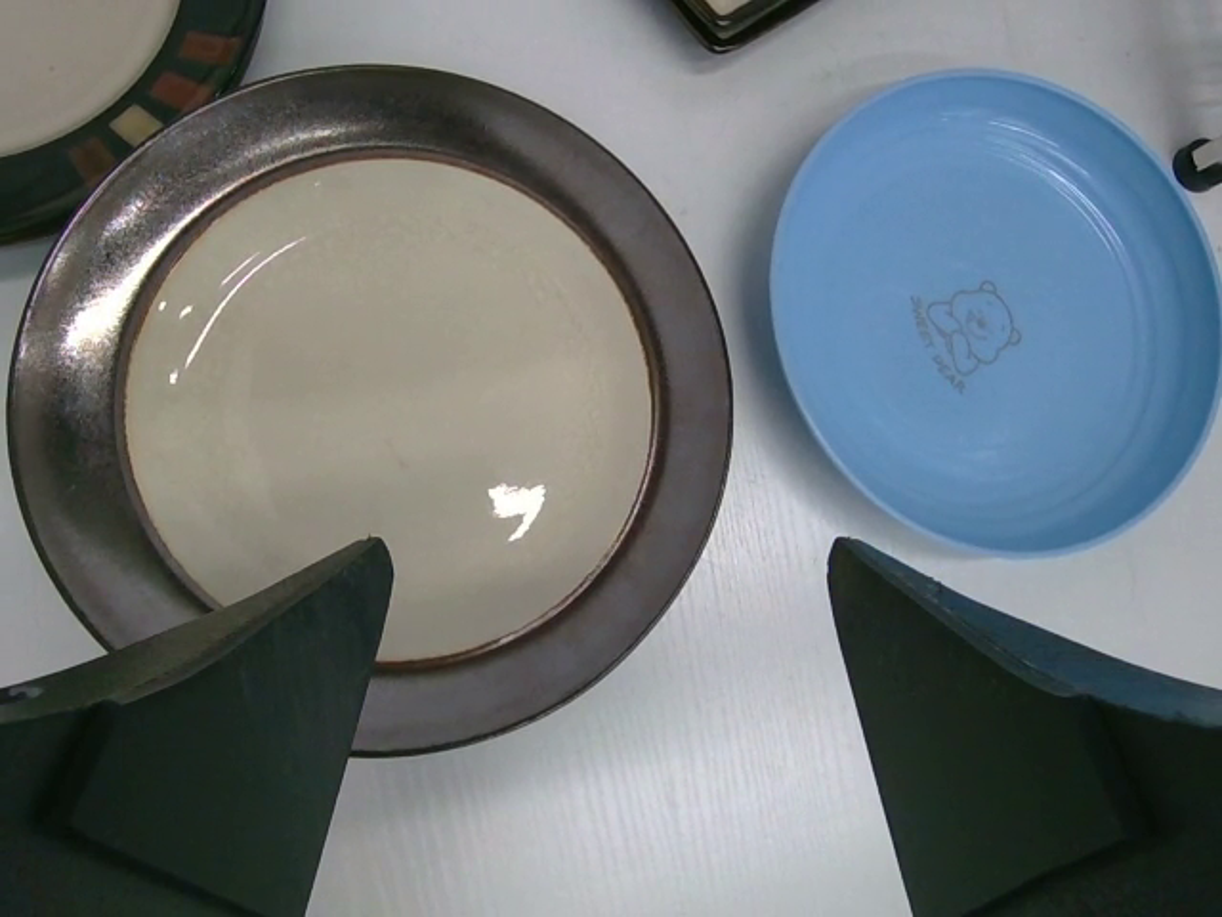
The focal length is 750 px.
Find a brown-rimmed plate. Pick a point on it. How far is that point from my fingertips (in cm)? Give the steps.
Where the fingertips would meet: pixel (607, 556), depth ≈ 14.9 cm
Brown-rimmed plate: pixel (350, 253), depth ≈ 25.9 cm
Forward = object depth - fingertip depth = 25.9 - 14.9 = 11.0 cm
Right of the fingertips ≈ -9.1 cm
Down from the fingertips ≈ -9.2 cm
Total distance = √(forward² + right² + down²) = √(11.0² + (-9.1)² + (-9.2)²) = 17.0 cm
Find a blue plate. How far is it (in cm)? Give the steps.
Pixel: (999, 329)
Opposite edges: (996, 73), (996, 553)
Apparent span = 553 - 73 = 480 px
Physical span ≈ 19.7 cm
Distance from the camera = focal length · physical span / apparent span = 750 · 19.7 / 480 = 30.8 cm
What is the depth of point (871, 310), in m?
0.309
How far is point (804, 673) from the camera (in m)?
0.293
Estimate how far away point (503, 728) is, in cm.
23.8
